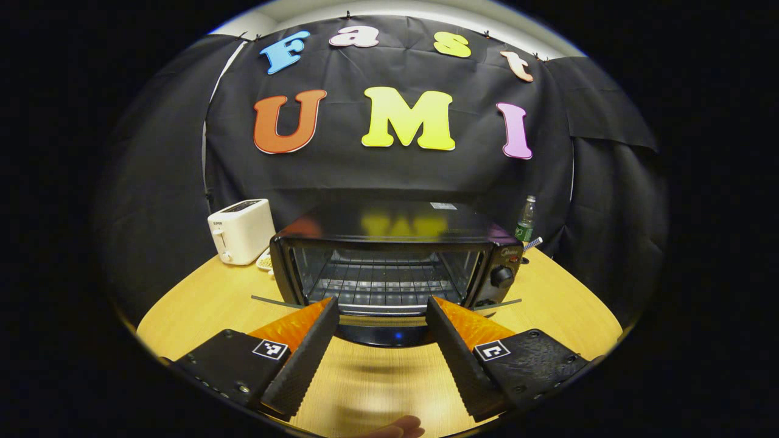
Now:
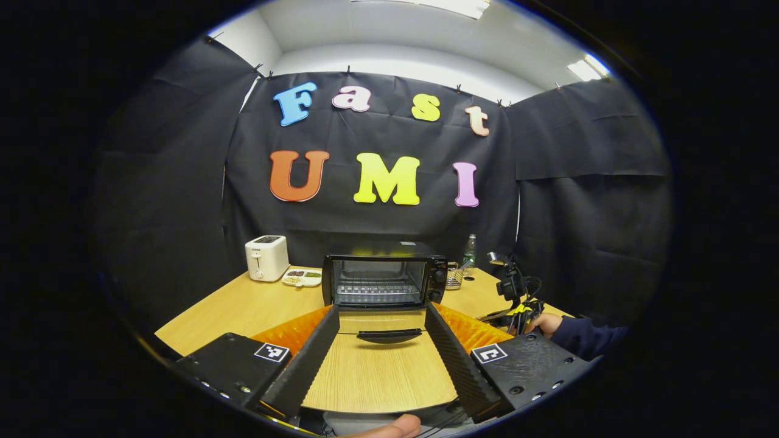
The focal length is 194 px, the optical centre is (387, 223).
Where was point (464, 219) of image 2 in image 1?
[513, 175]
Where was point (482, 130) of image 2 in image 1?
[525, 75]
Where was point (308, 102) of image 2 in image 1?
[300, 47]
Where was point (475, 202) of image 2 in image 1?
[527, 153]
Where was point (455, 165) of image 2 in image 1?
[499, 106]
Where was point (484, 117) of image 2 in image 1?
[524, 63]
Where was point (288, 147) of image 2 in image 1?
[275, 93]
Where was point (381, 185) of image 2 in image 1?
[401, 124]
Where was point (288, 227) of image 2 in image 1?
[277, 186]
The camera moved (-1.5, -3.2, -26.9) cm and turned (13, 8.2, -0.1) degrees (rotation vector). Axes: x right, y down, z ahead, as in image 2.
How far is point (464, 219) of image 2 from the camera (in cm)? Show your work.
In image 1: (513, 175)
Lens distortion: too large to triangulate
Depth ~ 99.8 cm
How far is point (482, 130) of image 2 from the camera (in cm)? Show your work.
In image 1: (525, 75)
Lens distortion: too large to triangulate
Depth ~ 102.6 cm
